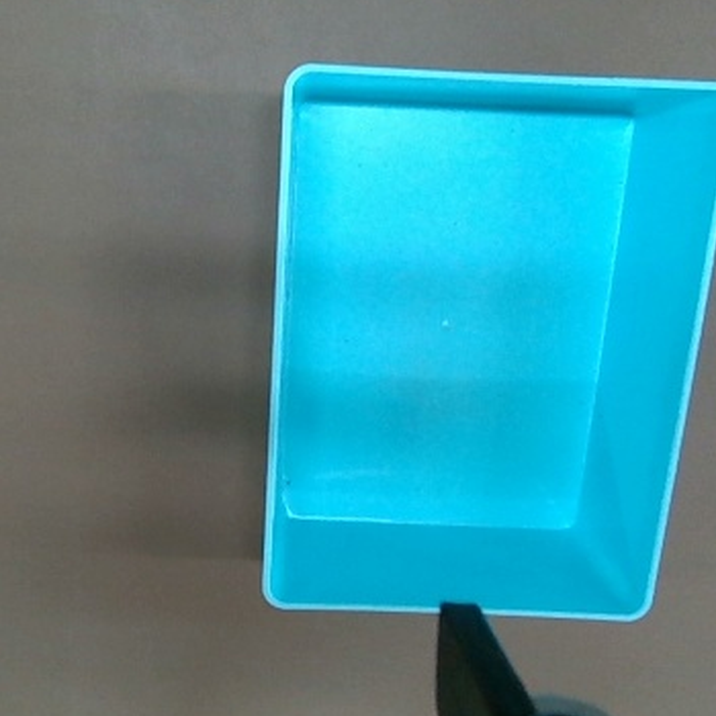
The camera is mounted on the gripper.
Query: How much should the claw move across and up or down to aim at the blue box located at (669, 354)?
Result: The offset is 24.7 centimeters right and 1.4 centimeters up.
Query: what depth is the blue box located at (669, 354) at
Result: About 45.4 centimeters.
